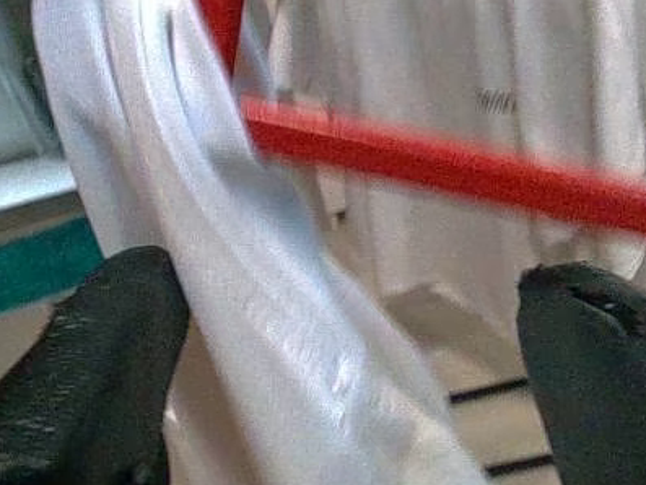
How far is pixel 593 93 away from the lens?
1.908ft

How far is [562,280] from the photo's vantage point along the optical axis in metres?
0.092

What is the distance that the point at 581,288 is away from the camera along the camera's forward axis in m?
0.086

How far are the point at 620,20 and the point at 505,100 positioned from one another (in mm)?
130

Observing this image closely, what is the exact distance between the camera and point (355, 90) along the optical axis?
2.361 feet

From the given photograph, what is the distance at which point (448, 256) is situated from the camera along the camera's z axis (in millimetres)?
822

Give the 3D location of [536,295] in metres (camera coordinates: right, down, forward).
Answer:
(0.032, 0.008, 0.100)

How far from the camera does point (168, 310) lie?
89 millimetres

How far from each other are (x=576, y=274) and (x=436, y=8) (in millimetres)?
583

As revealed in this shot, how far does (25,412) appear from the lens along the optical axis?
6.1cm

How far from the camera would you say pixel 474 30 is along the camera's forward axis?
616 mm

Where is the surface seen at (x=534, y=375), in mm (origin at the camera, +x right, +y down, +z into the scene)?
(32, 20, 102)

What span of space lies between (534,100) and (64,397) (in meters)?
0.616

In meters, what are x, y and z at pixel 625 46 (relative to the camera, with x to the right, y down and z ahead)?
(0.249, -0.162, 0.548)

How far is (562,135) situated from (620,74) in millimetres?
80

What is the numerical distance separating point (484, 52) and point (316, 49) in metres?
0.188

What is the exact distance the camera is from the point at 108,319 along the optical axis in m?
0.075
